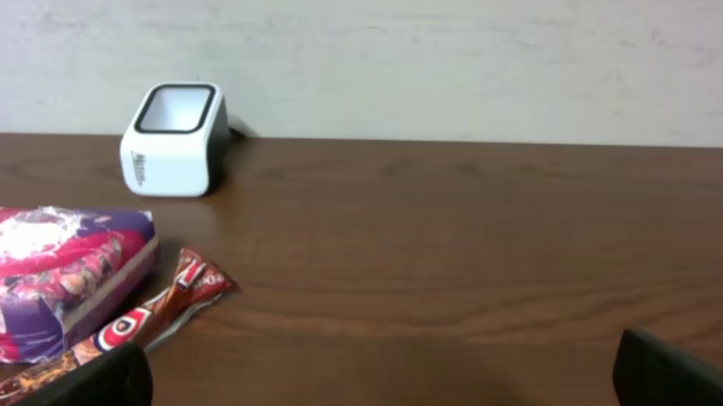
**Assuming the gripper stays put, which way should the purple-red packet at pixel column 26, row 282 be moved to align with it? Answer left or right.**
Right

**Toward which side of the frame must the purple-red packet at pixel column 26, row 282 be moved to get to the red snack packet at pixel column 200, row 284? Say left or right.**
Right

